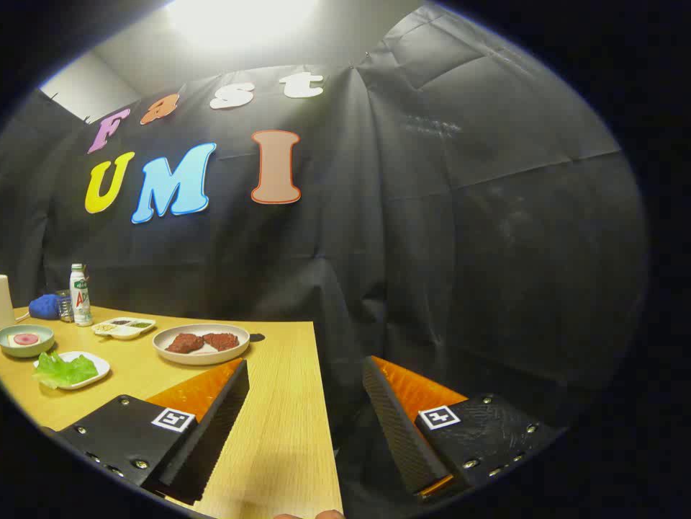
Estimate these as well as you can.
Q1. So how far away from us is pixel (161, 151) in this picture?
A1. Roughly 0.520 m

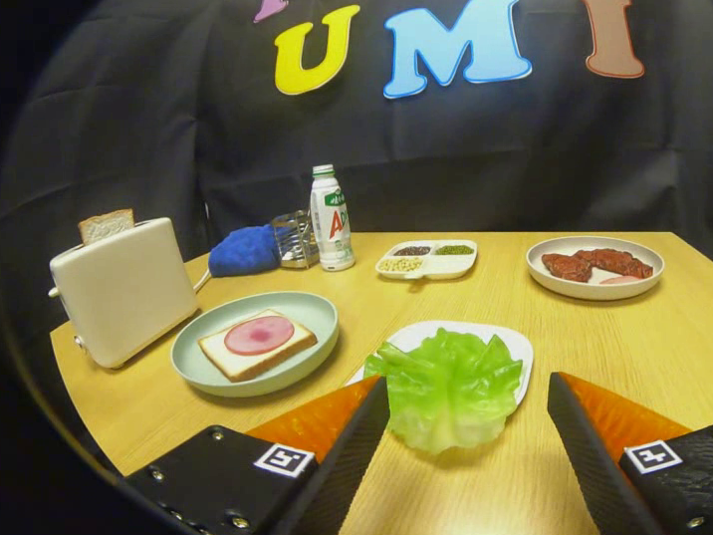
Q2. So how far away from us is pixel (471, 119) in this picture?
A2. Roughly 0.589 m

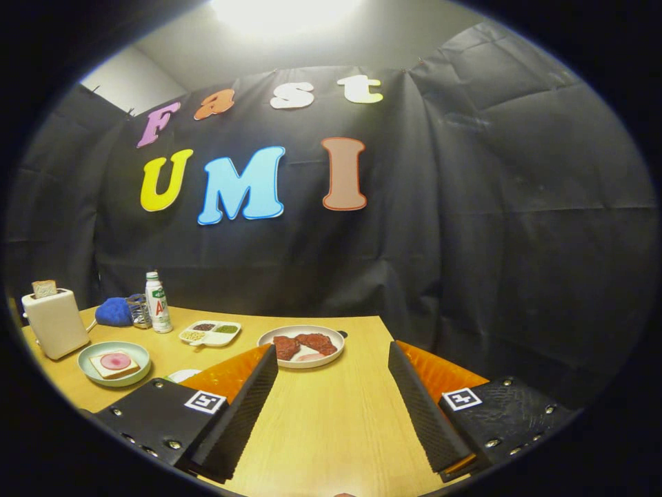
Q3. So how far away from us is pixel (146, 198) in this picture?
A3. Roughly 0.609 m

